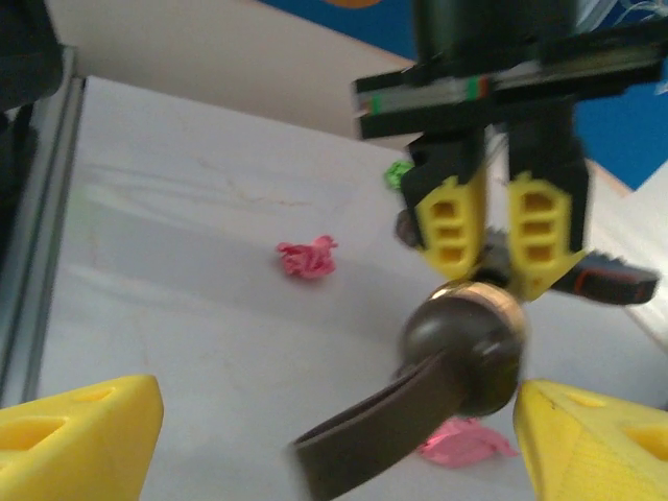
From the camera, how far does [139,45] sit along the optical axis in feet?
1.71

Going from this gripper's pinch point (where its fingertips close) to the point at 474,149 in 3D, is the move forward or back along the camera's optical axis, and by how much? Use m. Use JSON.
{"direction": "forward", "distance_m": 0.047}

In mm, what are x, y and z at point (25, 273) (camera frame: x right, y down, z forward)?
(-197, 15, 262)

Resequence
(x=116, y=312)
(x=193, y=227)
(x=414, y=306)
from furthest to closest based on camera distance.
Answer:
(x=414, y=306) > (x=193, y=227) > (x=116, y=312)

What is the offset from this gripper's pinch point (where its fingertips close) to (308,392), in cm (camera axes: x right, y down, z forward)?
(-1.8, 6.4, 18.8)

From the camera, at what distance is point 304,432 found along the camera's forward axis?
0.26 m

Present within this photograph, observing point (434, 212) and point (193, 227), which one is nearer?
point (434, 212)

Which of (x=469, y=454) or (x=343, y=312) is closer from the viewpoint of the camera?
(x=469, y=454)

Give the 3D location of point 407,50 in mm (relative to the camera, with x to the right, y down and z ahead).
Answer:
(118, -313, 639)

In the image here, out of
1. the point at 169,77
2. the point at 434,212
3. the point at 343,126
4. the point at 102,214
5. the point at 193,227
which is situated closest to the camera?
the point at 434,212

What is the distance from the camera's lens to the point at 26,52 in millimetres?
223

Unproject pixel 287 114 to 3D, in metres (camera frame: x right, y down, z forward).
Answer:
(-0.071, -0.217, 0.652)

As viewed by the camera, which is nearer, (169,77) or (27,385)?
(27,385)

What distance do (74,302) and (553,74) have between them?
0.926 feet

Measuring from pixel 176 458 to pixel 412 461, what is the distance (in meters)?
0.15

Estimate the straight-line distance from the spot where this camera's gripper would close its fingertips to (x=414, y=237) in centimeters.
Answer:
9.0

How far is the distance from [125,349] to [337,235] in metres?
0.24

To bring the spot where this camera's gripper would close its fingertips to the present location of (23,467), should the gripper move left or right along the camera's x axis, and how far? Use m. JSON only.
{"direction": "left", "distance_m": 0.045}

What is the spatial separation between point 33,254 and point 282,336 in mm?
179

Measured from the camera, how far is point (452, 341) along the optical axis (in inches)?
3.63

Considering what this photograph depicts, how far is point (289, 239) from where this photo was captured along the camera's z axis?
1.312ft

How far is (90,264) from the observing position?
0.29 metres

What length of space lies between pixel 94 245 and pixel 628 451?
32.5cm

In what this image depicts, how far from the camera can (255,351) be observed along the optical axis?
0.29 m

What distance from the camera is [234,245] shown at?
1.182 feet

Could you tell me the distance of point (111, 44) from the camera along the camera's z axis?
0.51 meters

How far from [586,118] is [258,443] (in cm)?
74.0
